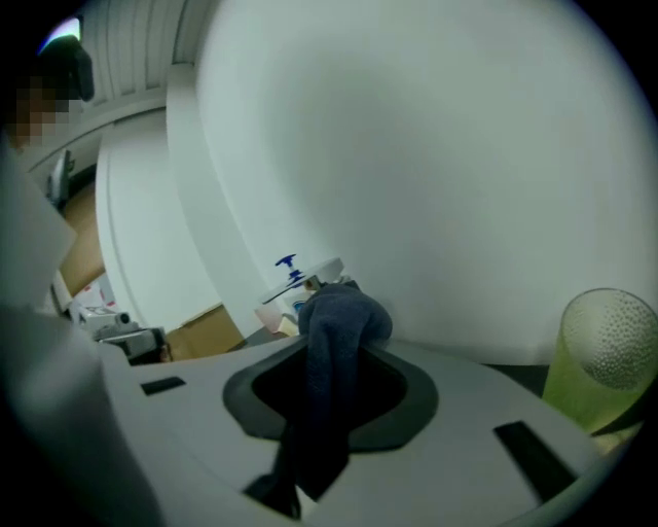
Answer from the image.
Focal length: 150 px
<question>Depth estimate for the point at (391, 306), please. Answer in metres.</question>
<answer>About 0.218 m.</answer>
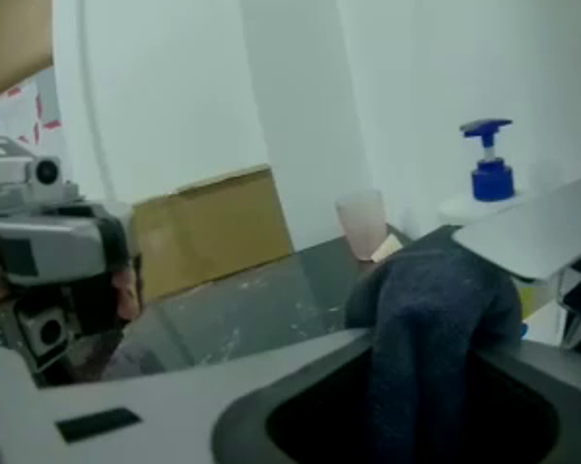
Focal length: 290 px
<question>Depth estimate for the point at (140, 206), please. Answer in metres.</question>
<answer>About 0.940 m.</answer>
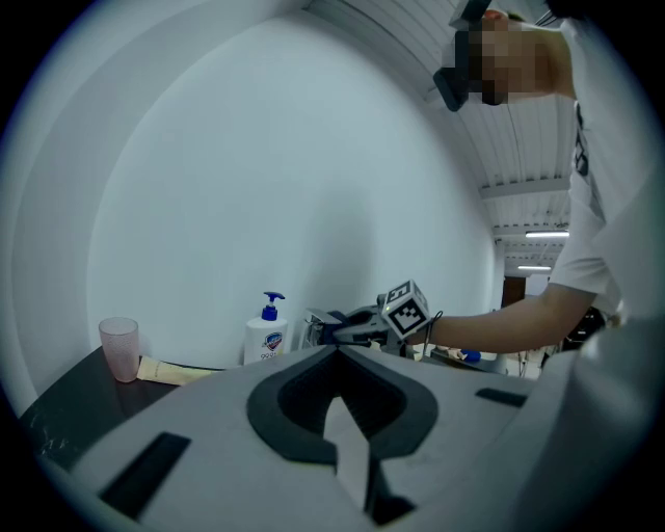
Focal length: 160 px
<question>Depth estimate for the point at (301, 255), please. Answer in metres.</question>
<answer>About 0.395 m.</answer>
